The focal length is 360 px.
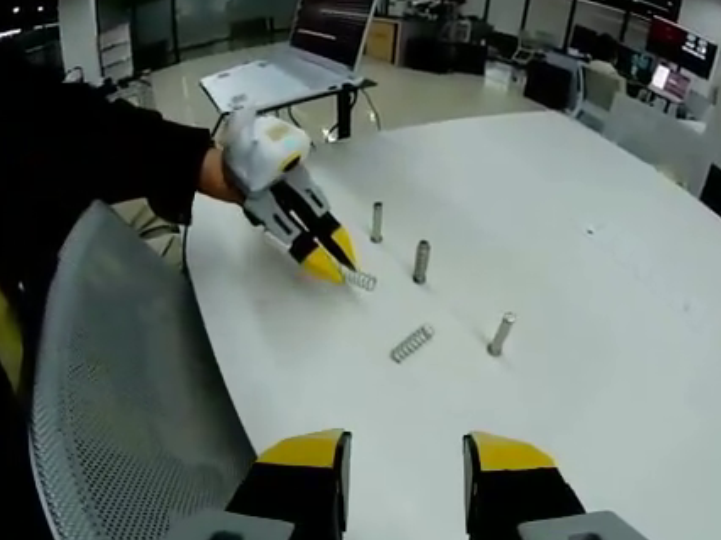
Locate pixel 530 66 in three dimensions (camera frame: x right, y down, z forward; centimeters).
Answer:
(213.0, -269.1, 374.9)

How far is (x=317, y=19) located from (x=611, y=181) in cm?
77.5

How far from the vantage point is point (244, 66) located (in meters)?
0.729

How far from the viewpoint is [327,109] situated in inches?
124.73

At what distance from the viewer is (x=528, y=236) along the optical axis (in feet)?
1.656

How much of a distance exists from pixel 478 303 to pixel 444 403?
140 mm

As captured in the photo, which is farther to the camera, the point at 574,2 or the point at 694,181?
the point at 574,2

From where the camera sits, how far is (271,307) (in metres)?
0.403

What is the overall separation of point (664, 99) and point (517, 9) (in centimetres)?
399.5

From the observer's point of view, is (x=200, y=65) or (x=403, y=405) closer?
(x=403, y=405)

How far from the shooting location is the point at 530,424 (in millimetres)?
293

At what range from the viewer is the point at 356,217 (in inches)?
20.91

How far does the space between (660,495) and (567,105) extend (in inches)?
186.48

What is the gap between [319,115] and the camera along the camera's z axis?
9.867 ft

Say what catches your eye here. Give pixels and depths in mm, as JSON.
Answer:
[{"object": "pins", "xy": [413, 344], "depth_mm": 364}]

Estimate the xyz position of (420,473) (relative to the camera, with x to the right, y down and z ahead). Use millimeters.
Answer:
(47, 172, 267)

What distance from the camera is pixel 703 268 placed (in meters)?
0.462

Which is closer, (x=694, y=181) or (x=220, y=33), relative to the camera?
(x=694, y=181)
